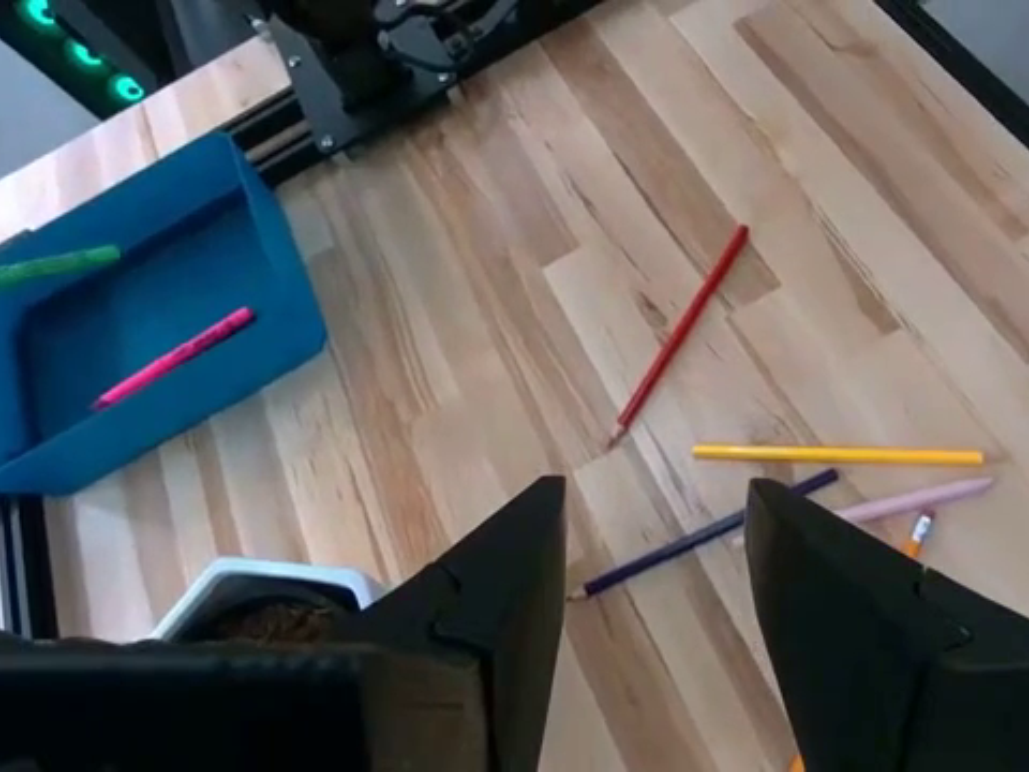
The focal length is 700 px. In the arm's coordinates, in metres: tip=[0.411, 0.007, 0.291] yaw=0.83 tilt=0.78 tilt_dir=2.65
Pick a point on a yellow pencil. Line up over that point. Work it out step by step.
Yellow pencil: at (708, 451)
Going straight down, the gripper lands at: (758, 637)
Error right in the image ≈ -0.020 m
Error up in the image ≈ 0.108 m
Image right, in the arm's axes = (cos(yaw), sin(yaw)) = (cos(0.83), sin(0.83)) = (0.675, 0.738)
Image up, in the arm's axes = (-sin(yaw), cos(yaw)) = (-0.738, 0.675)
Move = error right × image right + error up × image up = -0.020 × (0.675, 0.738) + 0.108 × (-0.738, 0.675) = (-0.093, 0.058) m
New position = tip + move = (0.411, 0.007) + (-0.093, 0.058) = (0.318, 0.065) m
Length of the move = √((-0.093)² + 0.058²) = 0.110 m
Lined up before moving (within 0.02 m)? 0.110 ≥ 0.02, so no
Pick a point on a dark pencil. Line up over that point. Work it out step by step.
Dark pencil: at (712, 535)
Going straight down, the gripper lands at: (758, 637)
Error right in the image ≈ -0.021 m
Error up in the image ≈ 0.058 m
Image right, in the arm's axes = (cos(yaw), sin(yaw)) = (cos(0.83), sin(0.83)) = (0.675, 0.738)
Image up, in the arm's axes = (-sin(yaw), cos(yaw)) = (-0.738, 0.675)
Move = error right × image right + error up × image up = -0.021 × (0.675, 0.738) + 0.058 × (-0.738, 0.675) = (-0.057, 0.024) m
New position = tip + move = (0.411, 0.007) + (-0.057, 0.024) = (0.354, 0.031) m
Length of the move = √((-0.057)² + 0.024²) = 0.062 m
Lined up before moving (within 0.02 m)? 0.062 ≥ 0.02, so no
